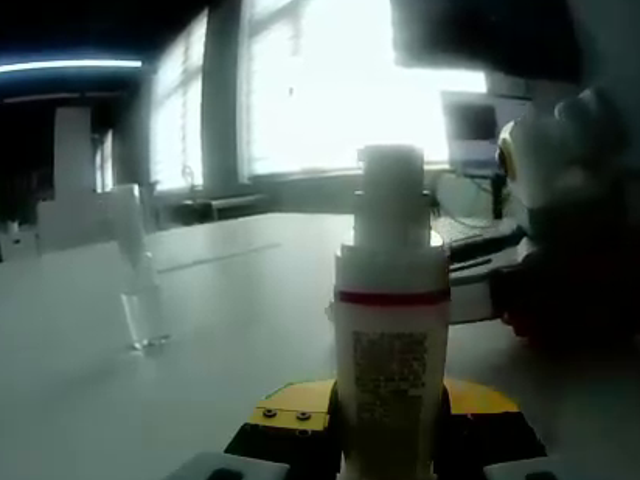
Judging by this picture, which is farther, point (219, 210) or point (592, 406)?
point (219, 210)

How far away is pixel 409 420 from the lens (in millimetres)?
77

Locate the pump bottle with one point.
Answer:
(390,345)

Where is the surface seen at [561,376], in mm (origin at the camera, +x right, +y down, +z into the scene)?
(124, 74, 128)

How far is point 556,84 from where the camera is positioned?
760 mm

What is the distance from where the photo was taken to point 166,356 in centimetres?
20.9

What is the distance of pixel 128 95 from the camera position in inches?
158.46

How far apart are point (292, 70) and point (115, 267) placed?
5.647ft

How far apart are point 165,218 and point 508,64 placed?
253.8 centimetres

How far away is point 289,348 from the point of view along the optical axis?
215 millimetres

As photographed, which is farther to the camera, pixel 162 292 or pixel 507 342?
pixel 162 292

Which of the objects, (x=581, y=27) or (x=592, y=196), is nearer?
(x=592, y=196)

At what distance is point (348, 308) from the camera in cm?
7.5

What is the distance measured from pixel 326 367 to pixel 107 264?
0.58 meters

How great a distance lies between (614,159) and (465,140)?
0.81 m

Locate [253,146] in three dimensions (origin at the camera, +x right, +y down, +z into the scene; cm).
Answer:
(-47.1, -63.9, 220.4)

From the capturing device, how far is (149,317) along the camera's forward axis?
0.22 m

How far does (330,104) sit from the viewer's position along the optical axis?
1.68 meters
